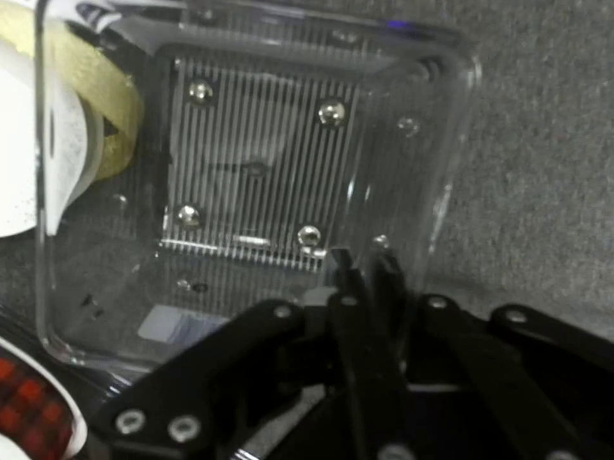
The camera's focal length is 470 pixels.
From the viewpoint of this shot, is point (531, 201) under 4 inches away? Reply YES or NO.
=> NO
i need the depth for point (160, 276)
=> 8.2 inches from the camera.
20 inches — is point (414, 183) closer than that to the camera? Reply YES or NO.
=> YES
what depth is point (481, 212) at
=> The depth is 8.1 inches.
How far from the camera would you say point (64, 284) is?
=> Its depth is about 8.0 inches.
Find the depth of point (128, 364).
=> Around 8.4 inches.
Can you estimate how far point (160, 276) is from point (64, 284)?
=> The distance is about 1.7 inches.
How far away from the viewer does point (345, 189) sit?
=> It's roughly 7.8 inches from the lens.
